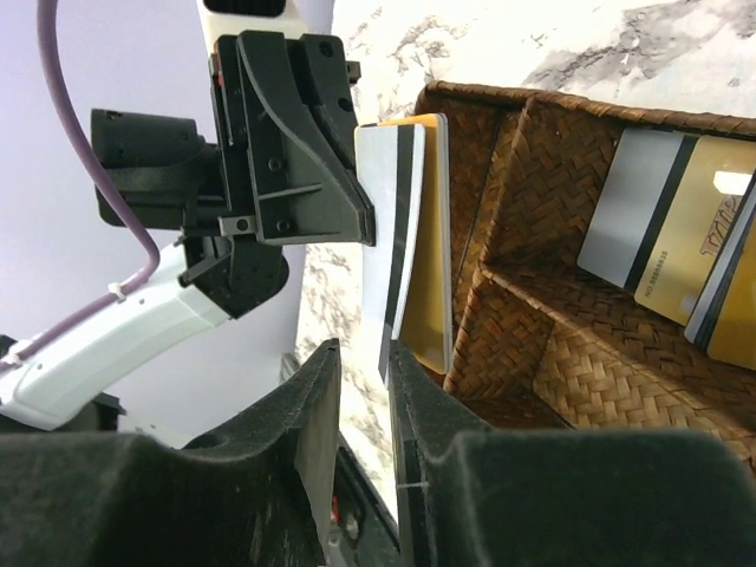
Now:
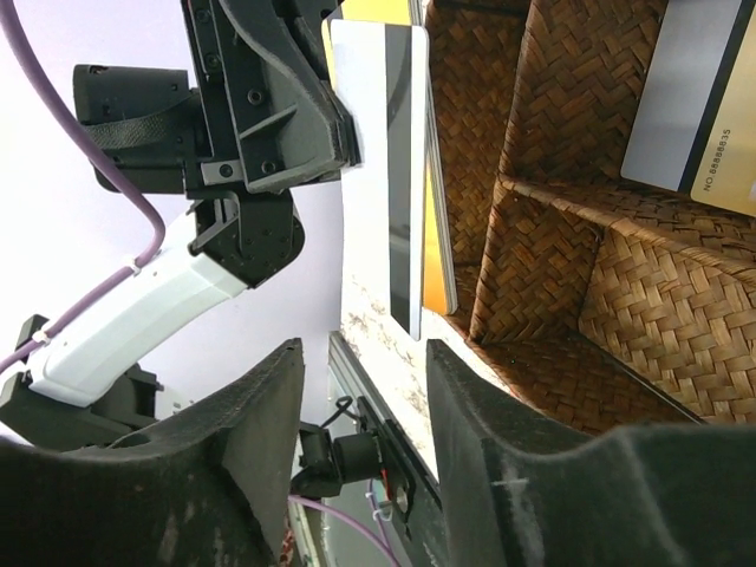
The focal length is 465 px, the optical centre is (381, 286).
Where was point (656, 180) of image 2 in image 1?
[606, 275]
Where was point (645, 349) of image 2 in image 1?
[589, 414]
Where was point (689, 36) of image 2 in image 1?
[638, 164]
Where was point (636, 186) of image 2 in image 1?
[589, 276]
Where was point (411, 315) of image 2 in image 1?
moved
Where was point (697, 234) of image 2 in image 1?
[641, 345]
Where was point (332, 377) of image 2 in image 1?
hidden
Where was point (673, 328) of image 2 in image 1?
[614, 400]
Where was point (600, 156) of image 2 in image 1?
[562, 247]
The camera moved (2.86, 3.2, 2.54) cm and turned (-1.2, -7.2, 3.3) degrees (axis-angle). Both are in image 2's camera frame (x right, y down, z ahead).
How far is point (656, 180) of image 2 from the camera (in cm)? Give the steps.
Match in image 1: (606, 275)
Lens distortion: small
With the camera's turn undone = (606, 275) rotated by (1.2, 7.2, -3.3) degrees = (682, 248)
Parallax in y = 248 − 180 = 68 px
Pixels from centre = 248 − 286 = -38 px
Depth = (focal length × move down − pixels from centre × move ahead) / parallax = (465 × 3.2 − (-38) × 2.54) / 68 = (1488 − (-96.52)) / 68 = 1584.52 / 68 = 23.3 cm
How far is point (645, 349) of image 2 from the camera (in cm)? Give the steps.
Match in image 1: (589, 414)
Lens distortion: small
With the camera's turn undone = (589, 414) rotated by (1.2, 7.2, -3.3) degrees = (670, 397)
Parallax in y = 397 − 349 = 48 px
Pixels from centre = 397 − 286 = 111 px
Depth = (focal length × move down − pixels from centre × move ahead) / parallax = (465 × 3.2 − 111 × 2.54) / 48 = (1488 − 281.94) / 48 = 1206.06 / 48 = 25.1 cm
